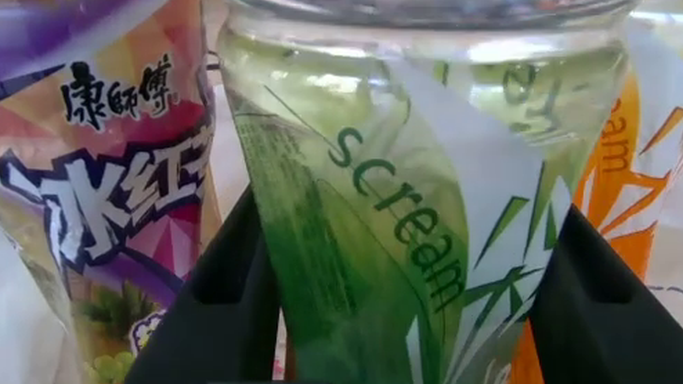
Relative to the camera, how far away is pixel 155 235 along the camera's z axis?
0.117m

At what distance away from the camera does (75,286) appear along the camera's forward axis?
0.115 meters

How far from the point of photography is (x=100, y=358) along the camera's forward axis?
0.422 ft

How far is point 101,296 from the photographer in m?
0.117

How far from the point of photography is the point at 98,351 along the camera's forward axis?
5.00 inches
